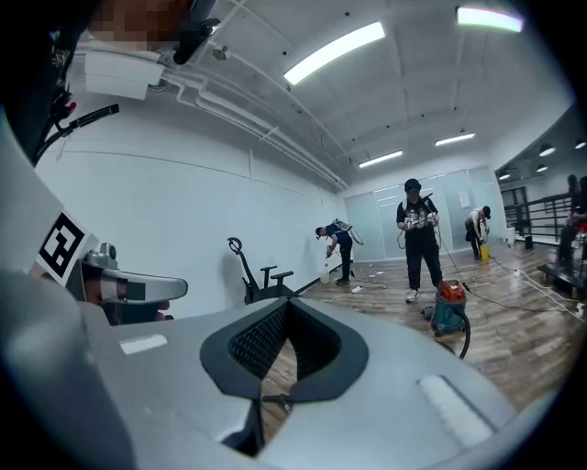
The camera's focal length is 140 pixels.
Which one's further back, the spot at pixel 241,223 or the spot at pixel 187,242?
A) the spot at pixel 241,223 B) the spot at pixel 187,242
A
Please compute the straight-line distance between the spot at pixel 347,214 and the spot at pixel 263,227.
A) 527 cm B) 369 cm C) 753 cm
B
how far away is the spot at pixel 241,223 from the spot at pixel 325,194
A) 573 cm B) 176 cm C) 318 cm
C
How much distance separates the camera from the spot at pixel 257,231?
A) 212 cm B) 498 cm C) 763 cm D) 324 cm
A
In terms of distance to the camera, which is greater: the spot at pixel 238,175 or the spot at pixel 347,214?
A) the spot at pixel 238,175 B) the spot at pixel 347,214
B
